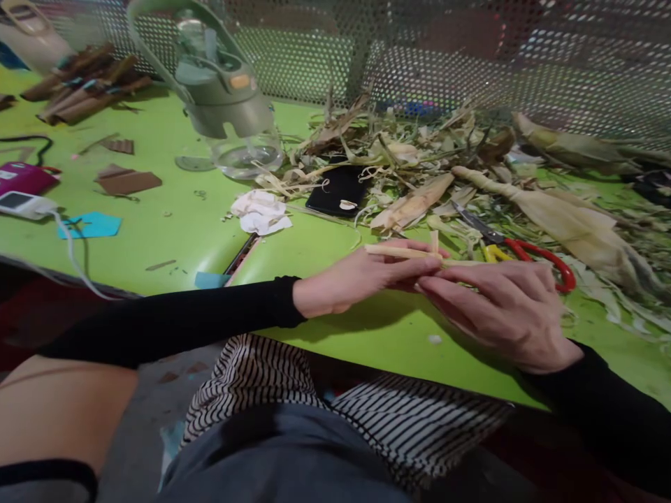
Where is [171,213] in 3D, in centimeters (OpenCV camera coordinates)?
(-23.8, -7.3, 30.2)

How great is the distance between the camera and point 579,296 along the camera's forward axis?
31.2cm

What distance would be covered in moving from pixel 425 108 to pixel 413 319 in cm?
52.0

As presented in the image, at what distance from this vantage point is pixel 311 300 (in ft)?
0.599

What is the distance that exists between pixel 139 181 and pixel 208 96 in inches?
8.27

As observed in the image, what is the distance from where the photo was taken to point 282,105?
45.8 centimetres

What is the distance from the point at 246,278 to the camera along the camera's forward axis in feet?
0.857

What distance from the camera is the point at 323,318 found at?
0.241 meters

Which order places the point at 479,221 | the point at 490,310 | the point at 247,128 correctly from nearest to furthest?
1. the point at 490,310
2. the point at 247,128
3. the point at 479,221

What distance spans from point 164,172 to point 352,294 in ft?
1.313

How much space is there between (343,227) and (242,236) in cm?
14.0

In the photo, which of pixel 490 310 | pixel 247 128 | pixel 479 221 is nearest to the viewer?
pixel 490 310

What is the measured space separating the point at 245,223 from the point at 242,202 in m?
0.041

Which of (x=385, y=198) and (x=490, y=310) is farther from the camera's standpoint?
(x=385, y=198)

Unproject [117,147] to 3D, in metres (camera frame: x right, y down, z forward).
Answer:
(-0.389, -0.246, 0.362)

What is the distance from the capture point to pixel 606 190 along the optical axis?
450mm

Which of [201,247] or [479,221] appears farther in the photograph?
[479,221]

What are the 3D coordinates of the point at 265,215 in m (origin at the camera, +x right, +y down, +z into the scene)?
(-0.099, -0.068, 0.304)

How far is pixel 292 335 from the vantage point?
0.231 meters

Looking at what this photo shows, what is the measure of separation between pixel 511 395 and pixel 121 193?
589mm

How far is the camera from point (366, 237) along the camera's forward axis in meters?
0.314

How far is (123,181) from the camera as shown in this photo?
0.317 meters
